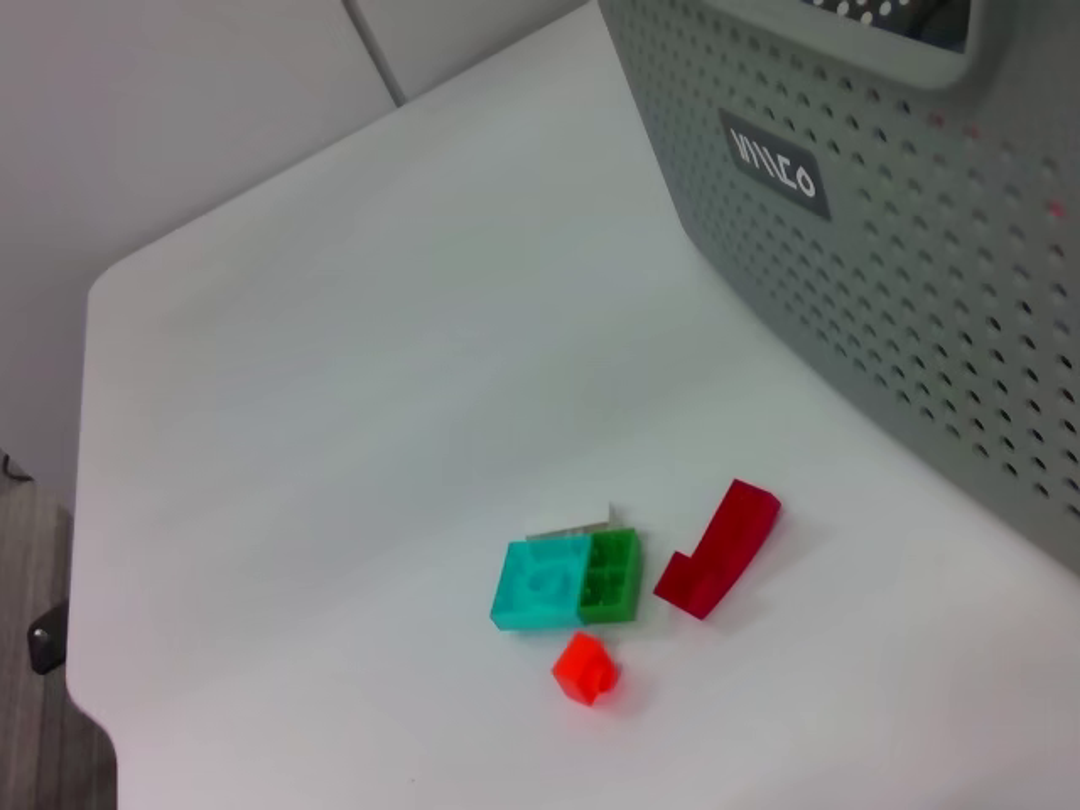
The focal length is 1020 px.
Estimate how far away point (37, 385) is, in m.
0.747
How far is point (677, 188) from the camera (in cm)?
42.1
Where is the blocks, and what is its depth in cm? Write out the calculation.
Pixel: (540, 584)
Endpoints: (497, 586), (641, 572)
Size in pixels = sqrt((641 - 497)^2 + (586 - 572)^2) = 145 px
Physical size ≈ 5.0 cm
Distance from the camera = focal length * physical size / size in pixels = 1020 * 5.0 / 145 = 35.2 cm
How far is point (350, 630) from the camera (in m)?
0.381
